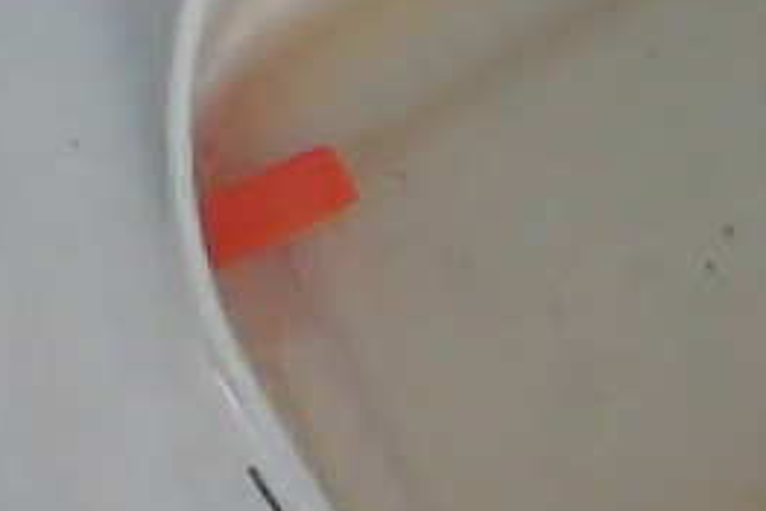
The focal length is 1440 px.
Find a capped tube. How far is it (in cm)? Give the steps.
Location: (279, 205)
Endpoints: (206, 232), (350, 174)
Apparent span = √((350 − 206)² + (232 − 174)²) = 155 px
Physical span ≈ 3.2 cm
Depth = focal length × physical span / apparent span = 1440 × 3.2 / 155 = 29.7 cm
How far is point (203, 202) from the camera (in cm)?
28.0
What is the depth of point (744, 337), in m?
0.310
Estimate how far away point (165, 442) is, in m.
0.285
